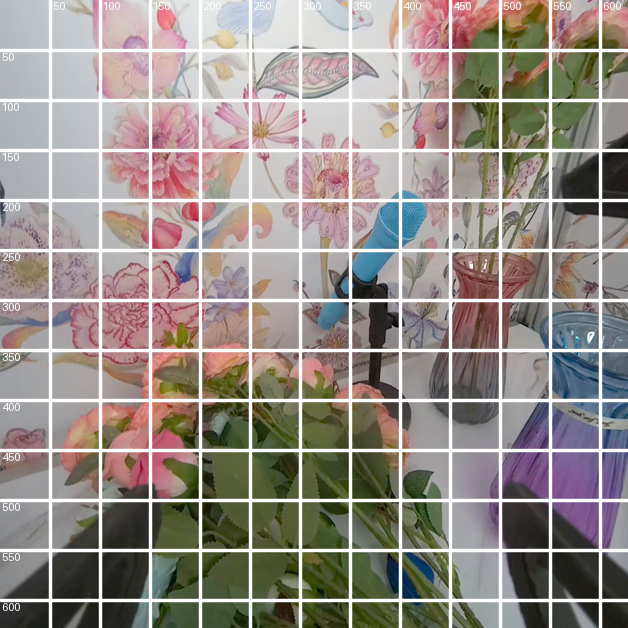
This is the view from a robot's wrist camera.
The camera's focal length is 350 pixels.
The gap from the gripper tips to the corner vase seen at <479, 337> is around 409 millimeters.
